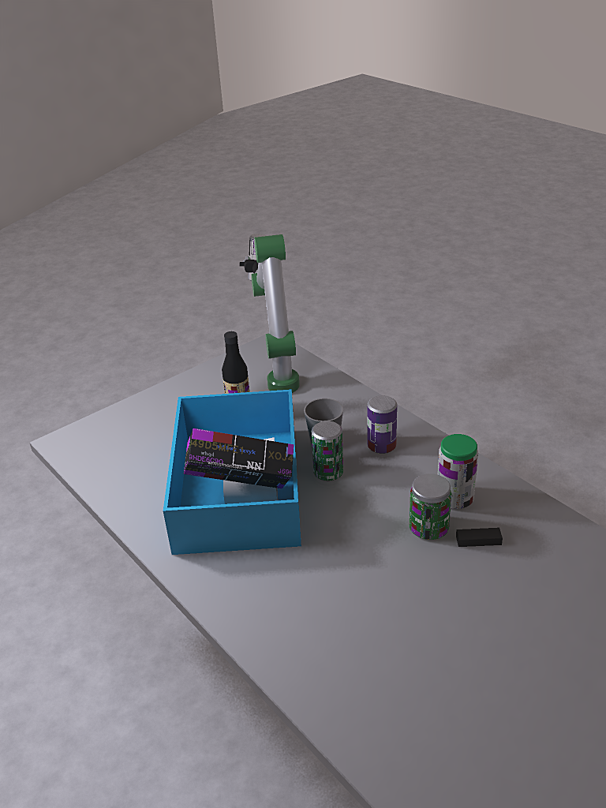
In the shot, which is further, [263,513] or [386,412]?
[386,412]

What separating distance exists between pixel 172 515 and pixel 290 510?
0.228 m

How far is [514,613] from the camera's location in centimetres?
150.6

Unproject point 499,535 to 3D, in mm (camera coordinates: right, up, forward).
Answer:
(386, -259, 1639)

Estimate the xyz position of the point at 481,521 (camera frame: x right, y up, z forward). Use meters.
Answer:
(0.365, -0.240, 1.701)

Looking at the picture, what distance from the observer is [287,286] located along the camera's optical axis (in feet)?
13.760

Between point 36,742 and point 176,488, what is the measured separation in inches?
37.45

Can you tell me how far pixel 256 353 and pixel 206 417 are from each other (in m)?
0.387

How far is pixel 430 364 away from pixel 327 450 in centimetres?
187.2

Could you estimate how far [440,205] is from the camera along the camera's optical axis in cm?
492.5

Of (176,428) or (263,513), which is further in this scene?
(176,428)

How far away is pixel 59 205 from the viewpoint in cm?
521.0

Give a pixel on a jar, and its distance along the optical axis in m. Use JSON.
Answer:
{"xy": [430, 506], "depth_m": 1.606}

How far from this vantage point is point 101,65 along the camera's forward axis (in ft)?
17.544

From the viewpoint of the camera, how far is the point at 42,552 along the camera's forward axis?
2.752 metres

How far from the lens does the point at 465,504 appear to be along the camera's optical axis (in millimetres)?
1722

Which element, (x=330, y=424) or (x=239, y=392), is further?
(x=239, y=392)

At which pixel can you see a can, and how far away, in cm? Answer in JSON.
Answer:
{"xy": [382, 424], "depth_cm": 183.7}

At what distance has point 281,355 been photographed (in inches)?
80.29
